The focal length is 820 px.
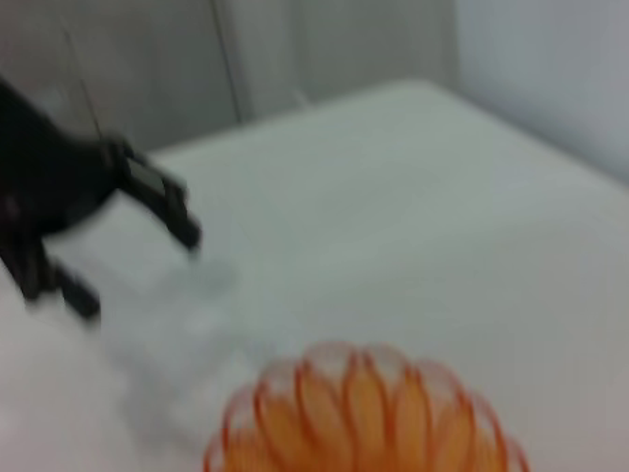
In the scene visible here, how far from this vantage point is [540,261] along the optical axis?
0.605 metres

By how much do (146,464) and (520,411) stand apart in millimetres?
218

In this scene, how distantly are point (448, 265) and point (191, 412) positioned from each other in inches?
8.75

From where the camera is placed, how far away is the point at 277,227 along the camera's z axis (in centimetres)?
69.4

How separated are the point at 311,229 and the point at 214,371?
7.10 inches

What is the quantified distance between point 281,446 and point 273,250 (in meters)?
0.261

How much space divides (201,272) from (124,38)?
1166 millimetres

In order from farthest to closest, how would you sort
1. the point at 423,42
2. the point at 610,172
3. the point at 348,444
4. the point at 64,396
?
the point at 423,42, the point at 610,172, the point at 64,396, the point at 348,444

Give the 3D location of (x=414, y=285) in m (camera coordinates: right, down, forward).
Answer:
(0.072, 0.036, 0.599)

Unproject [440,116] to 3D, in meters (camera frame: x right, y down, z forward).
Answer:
(0.129, -0.123, 0.847)

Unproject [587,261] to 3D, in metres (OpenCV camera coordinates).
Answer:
(0.198, 0.018, 0.598)

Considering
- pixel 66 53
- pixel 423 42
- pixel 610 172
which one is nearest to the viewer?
pixel 610 172

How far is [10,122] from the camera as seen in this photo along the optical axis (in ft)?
1.479

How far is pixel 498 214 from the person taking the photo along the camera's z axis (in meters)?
0.669

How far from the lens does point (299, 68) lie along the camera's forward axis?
4.643ft

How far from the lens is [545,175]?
28.18 inches

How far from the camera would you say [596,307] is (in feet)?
1.811

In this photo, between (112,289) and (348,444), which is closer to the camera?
(348,444)

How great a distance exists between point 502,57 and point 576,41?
121 mm

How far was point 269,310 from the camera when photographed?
0.594m

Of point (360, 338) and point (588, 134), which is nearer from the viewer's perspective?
point (360, 338)

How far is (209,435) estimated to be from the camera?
493 mm

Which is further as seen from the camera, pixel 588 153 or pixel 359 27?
pixel 359 27
